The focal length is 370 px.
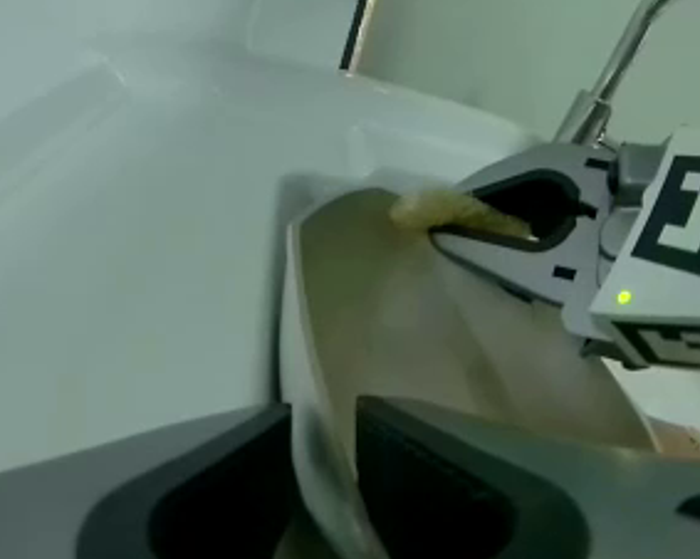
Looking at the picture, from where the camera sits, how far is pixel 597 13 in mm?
428

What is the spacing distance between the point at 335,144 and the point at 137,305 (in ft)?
0.735

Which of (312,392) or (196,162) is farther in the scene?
(196,162)

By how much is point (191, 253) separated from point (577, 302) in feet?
0.630

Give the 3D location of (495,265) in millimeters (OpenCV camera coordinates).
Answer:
(82, -6, 205)

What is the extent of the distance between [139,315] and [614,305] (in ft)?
0.624

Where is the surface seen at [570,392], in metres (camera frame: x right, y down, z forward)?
(0.111, 0.060, 0.178)

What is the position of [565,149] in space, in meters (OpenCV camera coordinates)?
(0.127, -0.072, 0.195)

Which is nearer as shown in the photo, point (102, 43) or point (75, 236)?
point (75, 236)

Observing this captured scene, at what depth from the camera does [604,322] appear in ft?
0.438

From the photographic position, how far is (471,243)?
0.218 metres

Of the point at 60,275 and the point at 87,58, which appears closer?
the point at 60,275

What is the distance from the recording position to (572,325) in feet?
0.538

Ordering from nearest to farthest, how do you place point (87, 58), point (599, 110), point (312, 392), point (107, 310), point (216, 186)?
1. point (312, 392)
2. point (107, 310)
3. point (216, 186)
4. point (87, 58)
5. point (599, 110)

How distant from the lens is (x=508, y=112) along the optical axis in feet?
1.728

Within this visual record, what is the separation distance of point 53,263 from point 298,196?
5.99 inches

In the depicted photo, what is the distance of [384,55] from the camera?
0.461m

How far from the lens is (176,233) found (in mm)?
189

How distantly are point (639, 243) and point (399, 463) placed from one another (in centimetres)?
12.0

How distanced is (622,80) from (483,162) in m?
0.168

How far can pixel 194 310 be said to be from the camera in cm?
16.1

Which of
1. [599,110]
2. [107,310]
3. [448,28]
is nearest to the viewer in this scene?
[107,310]

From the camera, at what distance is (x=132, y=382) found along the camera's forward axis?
129 millimetres
